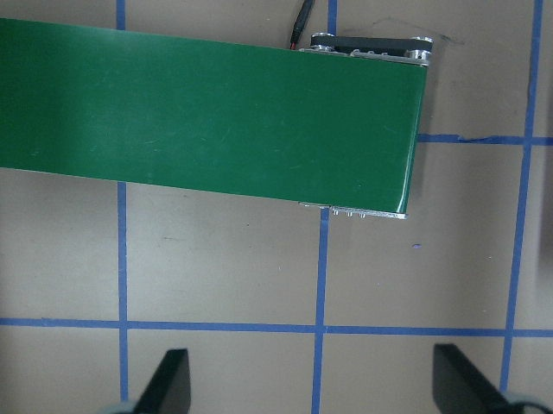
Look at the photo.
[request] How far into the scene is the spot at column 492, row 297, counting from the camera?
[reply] Roughly 49.5 cm.
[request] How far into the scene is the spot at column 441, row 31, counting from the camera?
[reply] Roughly 46.0 cm.
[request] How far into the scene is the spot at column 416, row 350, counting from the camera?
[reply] Roughly 50.3 cm.
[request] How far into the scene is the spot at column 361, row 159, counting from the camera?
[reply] Roughly 40.6 cm.
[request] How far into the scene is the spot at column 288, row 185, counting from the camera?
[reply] Roughly 40.7 cm.
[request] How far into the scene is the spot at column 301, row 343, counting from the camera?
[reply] Roughly 50.1 cm.
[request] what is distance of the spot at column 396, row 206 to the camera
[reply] It's about 40.9 cm away.
